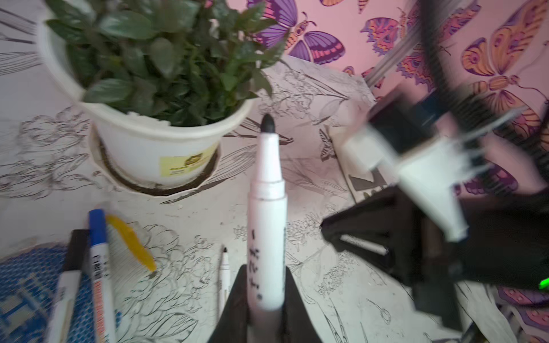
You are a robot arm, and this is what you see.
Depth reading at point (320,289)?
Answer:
about 0.293 m
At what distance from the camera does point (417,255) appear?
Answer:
about 0.143 m
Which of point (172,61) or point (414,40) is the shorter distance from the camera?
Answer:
point (172,61)
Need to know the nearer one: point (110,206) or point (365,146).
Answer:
point (365,146)
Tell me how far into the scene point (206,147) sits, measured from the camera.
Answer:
about 0.204 m
